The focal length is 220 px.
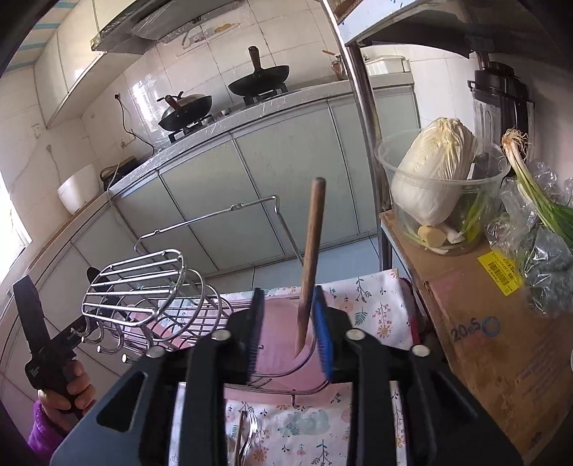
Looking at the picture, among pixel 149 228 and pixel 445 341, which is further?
pixel 149 228

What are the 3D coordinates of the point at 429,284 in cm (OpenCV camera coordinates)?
(20.8, 7.0, 27.4)

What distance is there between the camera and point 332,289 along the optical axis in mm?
340

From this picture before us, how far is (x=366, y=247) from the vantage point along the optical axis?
1.072m

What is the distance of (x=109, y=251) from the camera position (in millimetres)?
819

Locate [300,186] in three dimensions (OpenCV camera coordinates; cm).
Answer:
(5.1, -21.2, 91.0)

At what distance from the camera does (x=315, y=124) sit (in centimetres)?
75.4

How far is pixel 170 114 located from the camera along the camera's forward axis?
2.723 feet

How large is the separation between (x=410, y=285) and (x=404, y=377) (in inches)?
11.50

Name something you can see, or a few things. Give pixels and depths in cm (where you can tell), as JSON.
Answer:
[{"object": "wooden stick handle", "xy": [312, 258]}, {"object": "pale cabbage", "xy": [435, 168], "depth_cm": 25.6}, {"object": "floral cloth", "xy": [372, 308], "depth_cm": 29.8}, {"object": "clear plastic bowl", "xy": [394, 161]}]

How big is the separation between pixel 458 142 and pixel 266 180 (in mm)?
742

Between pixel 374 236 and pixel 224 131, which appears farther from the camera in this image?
pixel 374 236

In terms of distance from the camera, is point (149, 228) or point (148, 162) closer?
point (148, 162)

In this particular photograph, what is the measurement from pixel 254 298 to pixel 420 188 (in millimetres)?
276

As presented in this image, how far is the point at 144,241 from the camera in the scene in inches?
41.78

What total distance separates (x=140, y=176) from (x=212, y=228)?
443mm

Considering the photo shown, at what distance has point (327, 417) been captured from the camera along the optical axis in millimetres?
204

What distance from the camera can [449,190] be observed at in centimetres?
25.3
